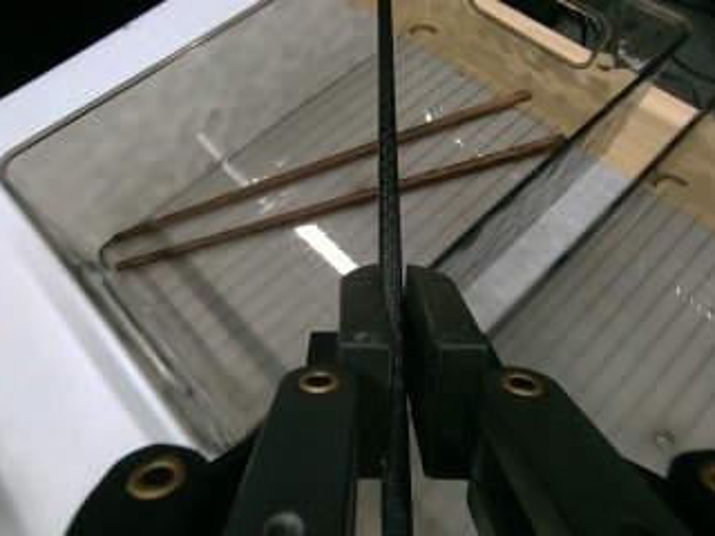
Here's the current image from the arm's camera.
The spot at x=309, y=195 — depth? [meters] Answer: Approx. 0.26 m.
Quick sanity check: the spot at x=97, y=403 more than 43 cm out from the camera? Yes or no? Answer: No.
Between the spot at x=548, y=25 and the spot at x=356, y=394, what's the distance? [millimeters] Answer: Approx. 260 mm.
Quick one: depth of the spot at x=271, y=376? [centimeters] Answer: Approx. 22 cm.
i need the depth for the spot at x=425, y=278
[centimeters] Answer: Approx. 10 cm.
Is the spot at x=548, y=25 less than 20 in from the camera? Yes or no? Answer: Yes.
